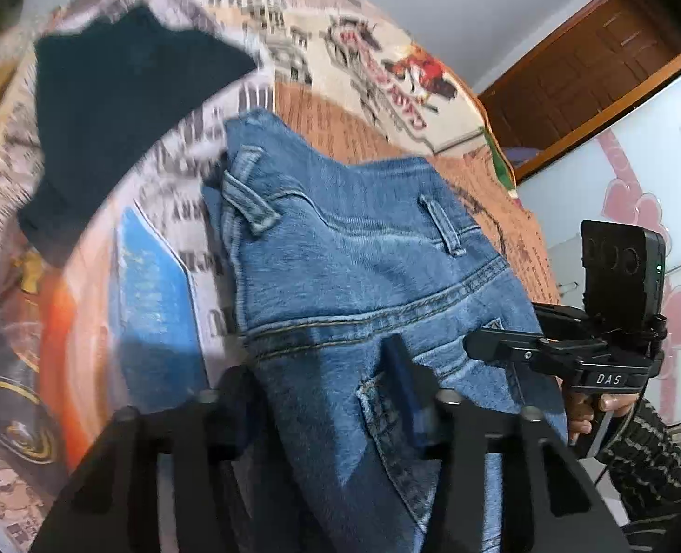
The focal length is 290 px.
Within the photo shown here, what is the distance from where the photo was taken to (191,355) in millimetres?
118

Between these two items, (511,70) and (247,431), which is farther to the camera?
(511,70)

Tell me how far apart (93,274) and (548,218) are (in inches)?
57.96

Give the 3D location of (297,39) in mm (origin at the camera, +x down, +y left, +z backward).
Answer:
(-296, 50, -265)

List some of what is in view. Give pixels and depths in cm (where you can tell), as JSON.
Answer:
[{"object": "dark navy garment", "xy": [113, 109], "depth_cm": 17.1}, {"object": "wooden door", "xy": [583, 68]}, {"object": "printed bedspread", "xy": [360, 124], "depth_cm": 27.8}]

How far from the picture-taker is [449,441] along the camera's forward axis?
63 mm

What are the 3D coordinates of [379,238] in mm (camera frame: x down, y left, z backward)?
(-21, -21, -154)

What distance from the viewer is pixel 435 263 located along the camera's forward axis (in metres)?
0.165

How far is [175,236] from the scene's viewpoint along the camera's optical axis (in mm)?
140

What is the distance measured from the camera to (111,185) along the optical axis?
0.501ft

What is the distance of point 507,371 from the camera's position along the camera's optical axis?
0.164 meters

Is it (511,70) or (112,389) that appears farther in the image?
(511,70)

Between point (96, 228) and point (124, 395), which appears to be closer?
point (124, 395)

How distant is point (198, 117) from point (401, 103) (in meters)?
0.342

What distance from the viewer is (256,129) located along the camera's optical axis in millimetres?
139

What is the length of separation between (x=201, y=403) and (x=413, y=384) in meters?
0.068

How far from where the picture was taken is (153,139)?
163 mm

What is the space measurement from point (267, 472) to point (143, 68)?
35.6 cm
